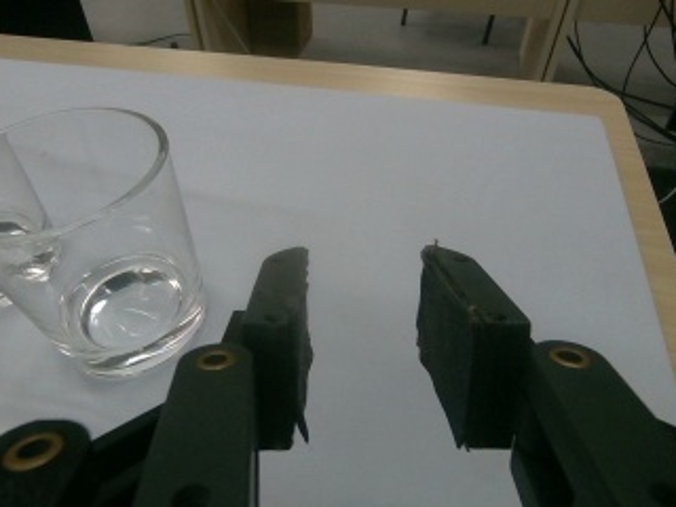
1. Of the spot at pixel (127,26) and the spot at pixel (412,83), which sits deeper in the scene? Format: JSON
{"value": "spot at pixel (127,26)"}
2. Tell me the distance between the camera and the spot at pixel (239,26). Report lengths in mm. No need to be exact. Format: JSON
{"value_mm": 1862}
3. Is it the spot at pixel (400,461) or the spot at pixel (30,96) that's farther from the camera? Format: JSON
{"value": "spot at pixel (30,96)"}
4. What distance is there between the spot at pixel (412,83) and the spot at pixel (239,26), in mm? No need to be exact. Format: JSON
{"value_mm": 1717}
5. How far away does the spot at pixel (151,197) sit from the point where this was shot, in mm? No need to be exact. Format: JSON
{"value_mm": 141}
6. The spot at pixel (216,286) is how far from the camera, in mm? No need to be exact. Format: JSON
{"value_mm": 220}
